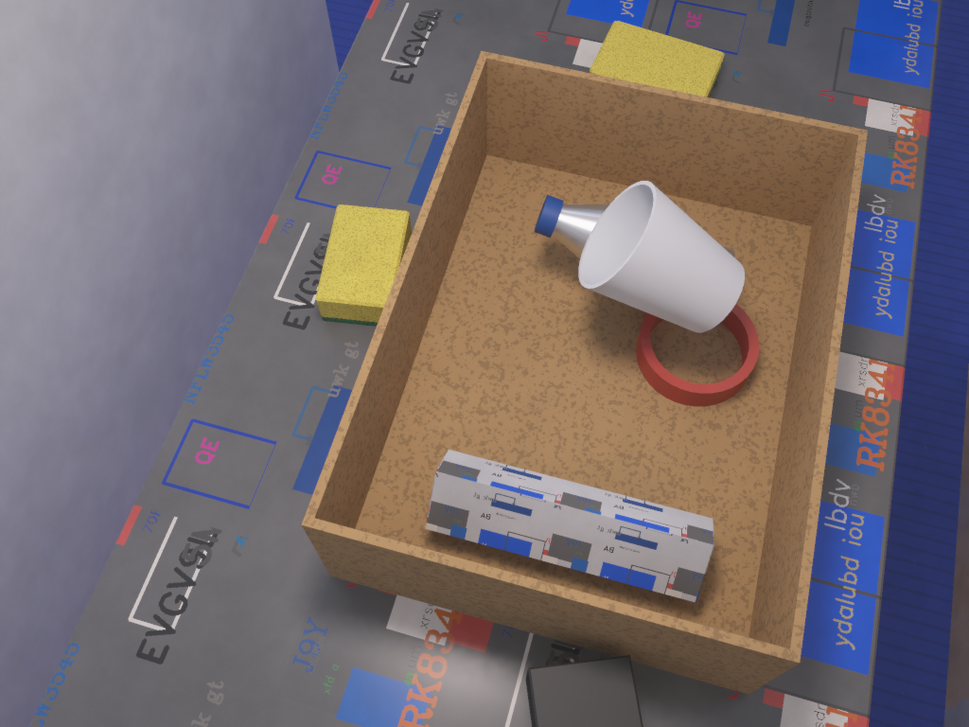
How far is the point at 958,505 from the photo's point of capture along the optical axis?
1420 millimetres

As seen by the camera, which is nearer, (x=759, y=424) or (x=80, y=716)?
(x=80, y=716)

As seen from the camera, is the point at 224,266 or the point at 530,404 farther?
the point at 224,266

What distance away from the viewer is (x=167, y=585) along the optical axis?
2.247 ft

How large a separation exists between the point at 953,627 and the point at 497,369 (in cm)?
93.1

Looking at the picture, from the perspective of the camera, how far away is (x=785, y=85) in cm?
89.5

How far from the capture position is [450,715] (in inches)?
25.37

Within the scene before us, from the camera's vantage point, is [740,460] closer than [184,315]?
Yes

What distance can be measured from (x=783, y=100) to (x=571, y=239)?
30.6cm

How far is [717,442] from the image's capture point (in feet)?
2.394

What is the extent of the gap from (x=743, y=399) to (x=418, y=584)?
29.3 cm

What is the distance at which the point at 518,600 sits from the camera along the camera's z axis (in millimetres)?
597

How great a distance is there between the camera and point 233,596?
68.1 cm

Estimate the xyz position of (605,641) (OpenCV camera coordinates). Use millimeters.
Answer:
(79, 182, 629)

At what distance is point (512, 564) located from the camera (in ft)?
2.256

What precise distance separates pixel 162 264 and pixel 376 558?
1.747ft

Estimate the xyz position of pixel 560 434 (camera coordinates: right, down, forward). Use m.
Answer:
(0.058, 0.055, 0.733)
